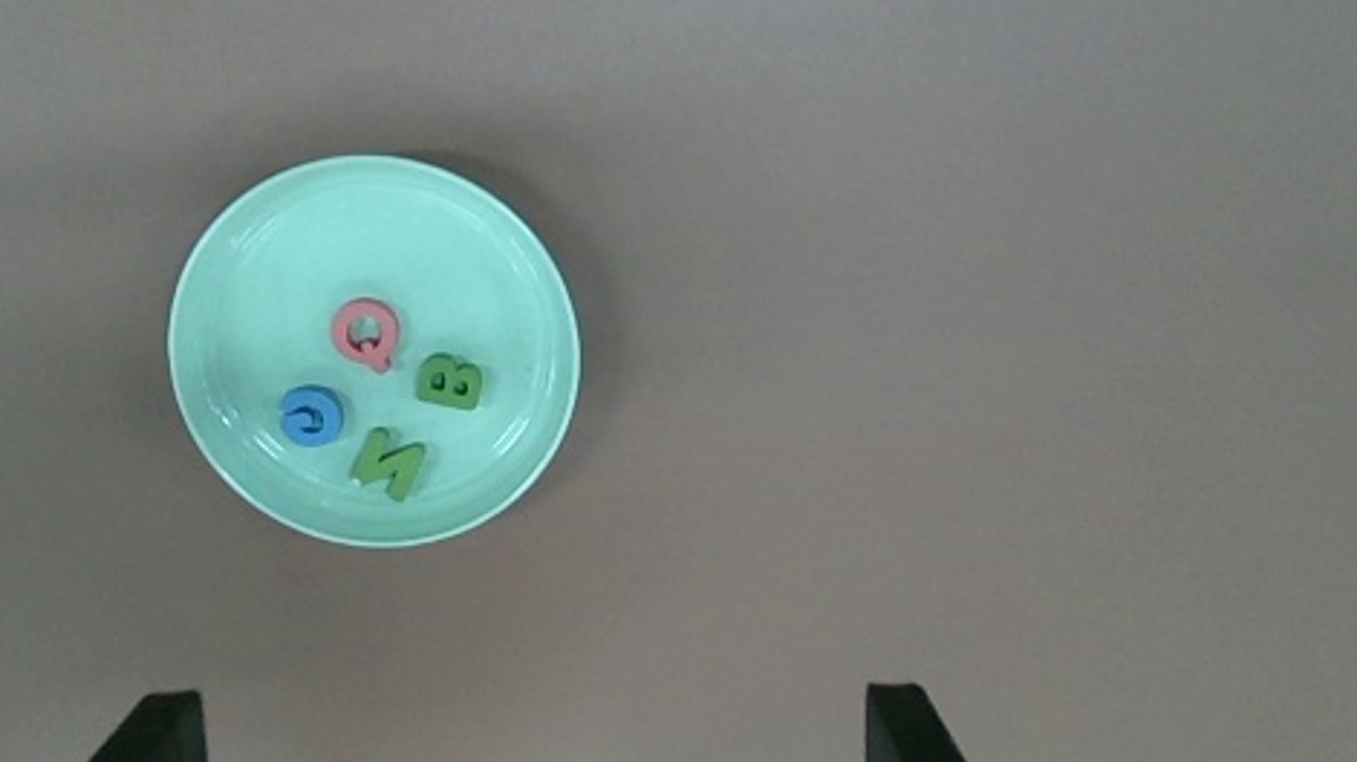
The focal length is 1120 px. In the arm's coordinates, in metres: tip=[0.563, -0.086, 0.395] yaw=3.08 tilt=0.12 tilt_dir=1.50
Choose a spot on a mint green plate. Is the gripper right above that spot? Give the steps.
Mint green plate: pixel (345, 229)
Where the gripper would land: (580, 229)
Offset right in the image ≈ -0.115 m
Offset up in the image ≈ 0.002 m
Image right, in the arm's axes = (cos(yaw), sin(yaw)) = (cos(3.08), sin(3.08)) = (-0.998, 0.062)
Image up, in the arm's axes = (-sin(yaw), cos(yaw)) = (-0.062, -0.998)
Move = offset right × image right + offset up × image up = -0.115 × (-0.998, 0.062) + 0.002 × (-0.062, -0.998) = (0.115, -0.009) m
New position = tip + move = (0.563, -0.086) + (0.115, -0.009) = (0.678, -0.095) m
Length of the move = √(0.115² + (-0.009)²) = 0.115 m
Lined up (within 0.02 m)? 0.115 ≥ 0.02, so no
